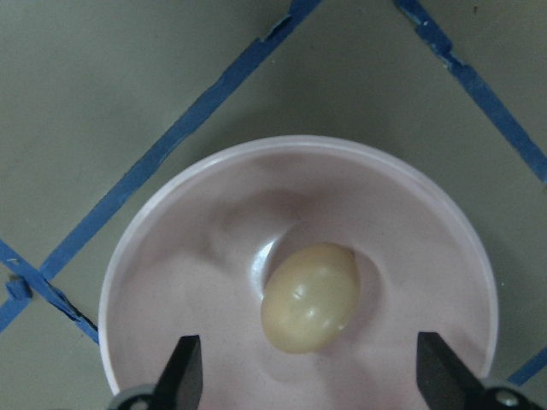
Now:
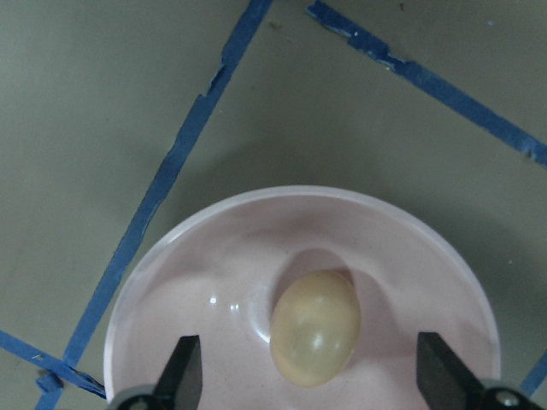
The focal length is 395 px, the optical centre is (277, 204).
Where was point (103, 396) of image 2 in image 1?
[72, 317]
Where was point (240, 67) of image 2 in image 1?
[305, 23]
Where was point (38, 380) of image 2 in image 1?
[8, 284]
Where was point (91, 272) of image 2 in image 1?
[96, 187]
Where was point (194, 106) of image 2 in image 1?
[248, 48]
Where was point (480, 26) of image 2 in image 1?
[541, 52]
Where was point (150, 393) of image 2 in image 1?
on the gripper
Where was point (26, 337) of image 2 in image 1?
[7, 238]
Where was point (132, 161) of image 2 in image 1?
[169, 85]
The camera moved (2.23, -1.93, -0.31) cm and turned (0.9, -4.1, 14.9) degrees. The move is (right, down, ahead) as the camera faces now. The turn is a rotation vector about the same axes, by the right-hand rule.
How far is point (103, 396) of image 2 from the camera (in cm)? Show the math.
Same point in image 1: (72, 317)
Lens distortion: small
Without the rotation = (72, 317) rotated by (-0.9, 4.1, -14.9) degrees = (141, 364)
Disparity in x = 141 - 103 = 38 px
Pixels from centre = 141 - 277 = -136 px
Depth = (focal length · move right - pixels from centre · move ahead) / disparity = (395 · 2.23 - (-136) · (-0.31)) / 38 = (880.85 - 42.16) / 38 = 838.69 / 38 = 22.1 cm
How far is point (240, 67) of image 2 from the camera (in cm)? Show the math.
Same point in image 1: (305, 23)
Lens distortion: small
Without the rotation = (305, 23) rotated by (-0.9, 4.1, -14.9) degrees = (286, 25)
Disparity in x = 286 - 240 = 46 px
Pixels from centre = 286 - 277 = 9 px
Depth = (focal length · move right - pixels from centre · move ahead) / disparity = (395 · 2.23 - 9 · (-0.31)) / 46 = (880.85 - (-2.79)) / 46 = 883.64 / 46 = 19.2 cm
